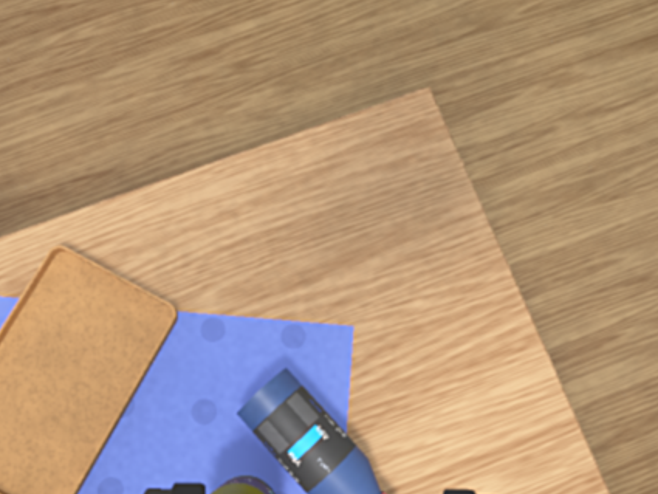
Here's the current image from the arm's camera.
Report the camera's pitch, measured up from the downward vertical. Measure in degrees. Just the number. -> 13
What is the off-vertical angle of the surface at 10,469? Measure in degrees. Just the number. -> 90
